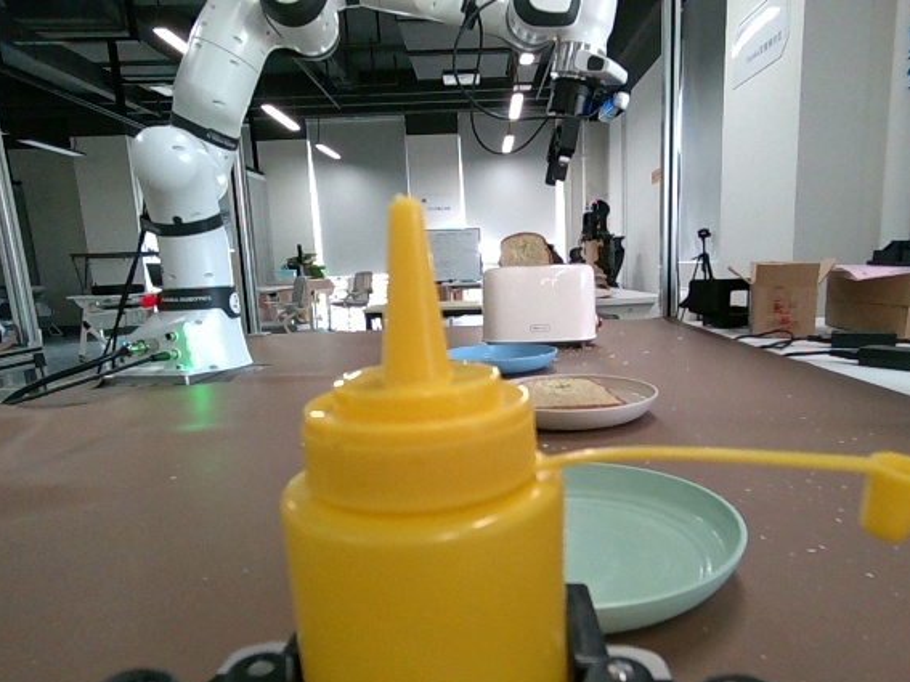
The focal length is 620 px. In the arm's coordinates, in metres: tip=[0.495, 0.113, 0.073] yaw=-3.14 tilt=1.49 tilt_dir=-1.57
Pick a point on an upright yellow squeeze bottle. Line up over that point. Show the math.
Upright yellow squeeze bottle: at (427, 530)
Going straight down, the gripper lands: below the picture
Error right in the picture ~ 0.002 m
Error up in the picture ~ -0.066 m (measured parallel to the ground, though from here the point appears above the landing spot)
Picture right, in the arm's axes = (cos(yaw), sin(yaw)) = (cos(-3.14), sin(-3.14)) = (-1.000, -0.002)
Picture up, in the arm's axes = (-sin(yaw), cos(yaw)) = (0.002, -1.000)
Move = error right * picture right + error up * picture up = 0.002 * (-1.000, -0.002) + (-0.066) * (0.002, -1.000) = (-0.002, 0.066) m
Goal = tip + move = (0.495, 0.113) + (-0.002, 0.066) = (0.493, 0.179) m
Distance to move = sqrt((-0.002)**2 + 0.066**2) = 0.066 m
Lined up already (within 0.02 m)? 0.066 >= 0.02, so no
